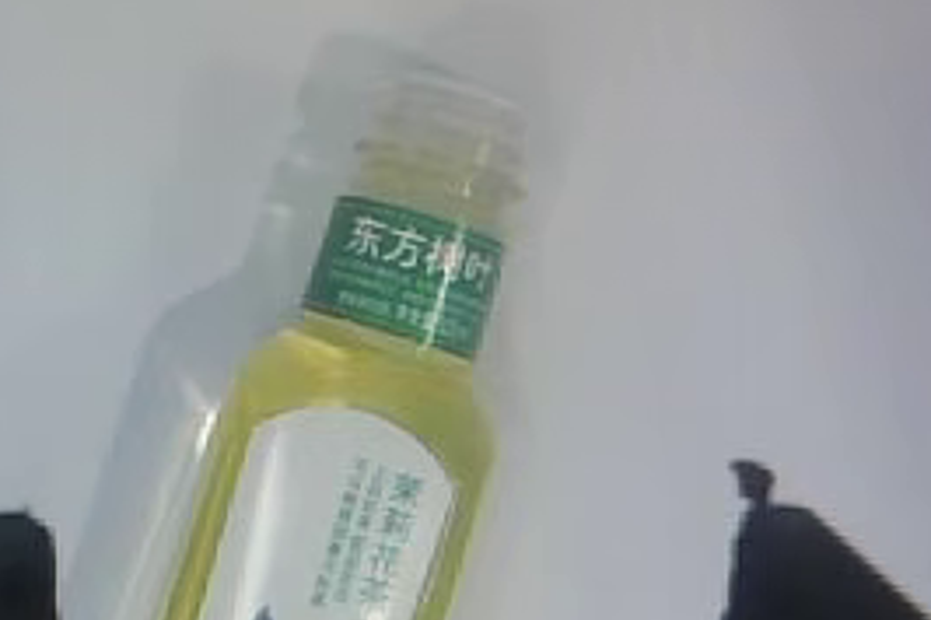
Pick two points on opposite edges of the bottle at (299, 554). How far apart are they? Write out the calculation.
Physical size ≈ 5.6 cm
Edges: (195, 523), (449, 599)
Size in the image = √((449 - 195)² + (599 - 523)²) = 265 px
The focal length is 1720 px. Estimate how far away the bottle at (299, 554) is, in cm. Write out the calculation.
Distance from the camera = focal length · physical size / size in the image = 1720 · 5.6 / 265 = 36.3 cm
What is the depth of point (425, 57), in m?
0.42
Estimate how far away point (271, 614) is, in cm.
34.9
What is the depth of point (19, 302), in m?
0.41
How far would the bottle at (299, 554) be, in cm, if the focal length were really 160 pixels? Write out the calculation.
Distance from the camera = focal length · physical size / size in the image = 160 · 5.6 / 265 = 3.4 cm
